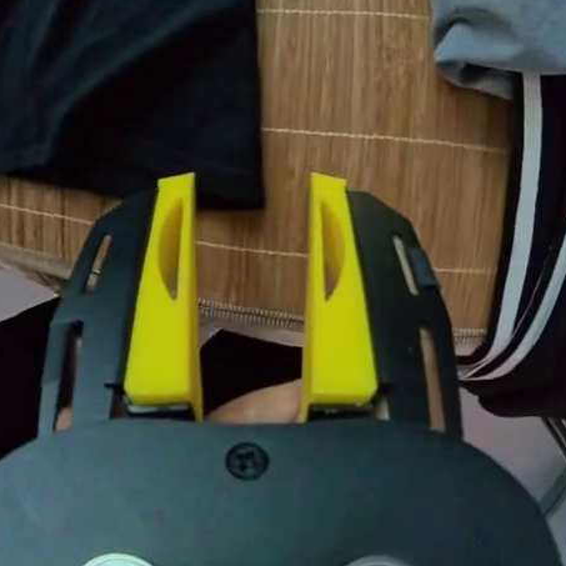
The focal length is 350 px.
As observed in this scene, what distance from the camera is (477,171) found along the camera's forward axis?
136mm

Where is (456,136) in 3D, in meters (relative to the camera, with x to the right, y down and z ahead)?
(0.077, -0.060, 0.133)

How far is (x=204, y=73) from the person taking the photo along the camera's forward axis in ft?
0.445

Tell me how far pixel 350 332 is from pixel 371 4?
141 millimetres

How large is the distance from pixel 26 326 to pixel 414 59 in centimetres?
46.8

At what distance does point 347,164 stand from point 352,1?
0.076 m

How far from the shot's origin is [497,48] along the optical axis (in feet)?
0.324

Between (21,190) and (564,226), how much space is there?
300mm

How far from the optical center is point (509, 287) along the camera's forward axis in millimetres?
144

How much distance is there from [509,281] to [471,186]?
0.154ft

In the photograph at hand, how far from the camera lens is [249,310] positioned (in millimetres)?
171

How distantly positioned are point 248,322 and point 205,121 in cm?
9.8

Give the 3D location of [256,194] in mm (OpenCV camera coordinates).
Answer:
(-12, -39, 150)

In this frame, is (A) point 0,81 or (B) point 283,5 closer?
(B) point 283,5

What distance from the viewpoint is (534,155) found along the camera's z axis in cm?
12.0

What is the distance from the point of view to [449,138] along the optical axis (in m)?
0.133

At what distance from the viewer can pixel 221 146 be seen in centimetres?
14.5

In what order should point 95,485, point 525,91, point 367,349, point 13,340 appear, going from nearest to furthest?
point 95,485 < point 367,349 < point 525,91 < point 13,340

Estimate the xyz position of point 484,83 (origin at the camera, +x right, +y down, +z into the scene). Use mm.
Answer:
(87, -77, 115)

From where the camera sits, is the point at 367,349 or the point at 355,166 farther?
the point at 355,166

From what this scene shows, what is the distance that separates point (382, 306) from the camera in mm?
80

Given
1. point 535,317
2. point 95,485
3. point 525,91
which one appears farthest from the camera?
point 535,317
